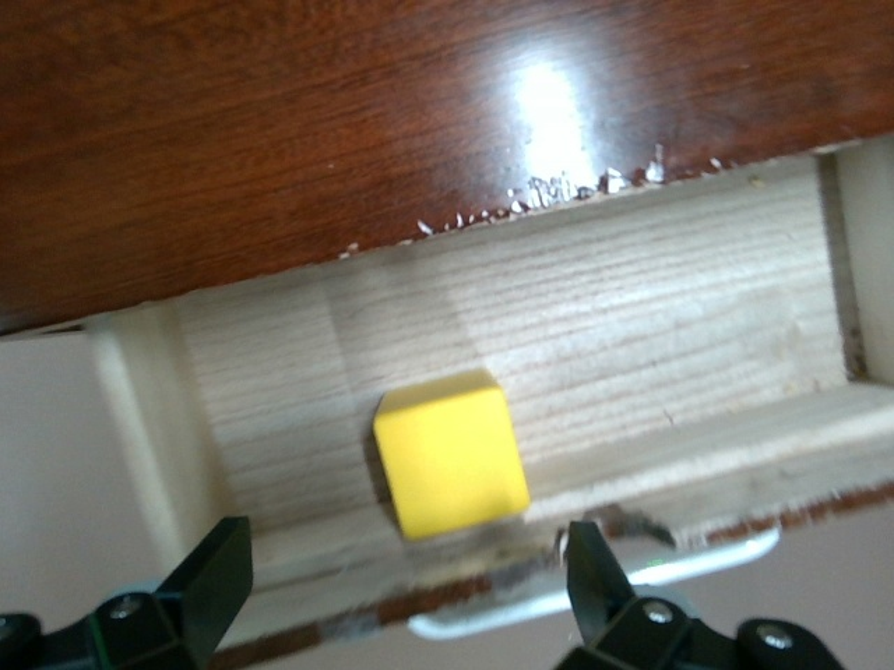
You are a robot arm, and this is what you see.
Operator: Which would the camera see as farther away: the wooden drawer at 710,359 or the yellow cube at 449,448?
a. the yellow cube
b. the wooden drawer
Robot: b
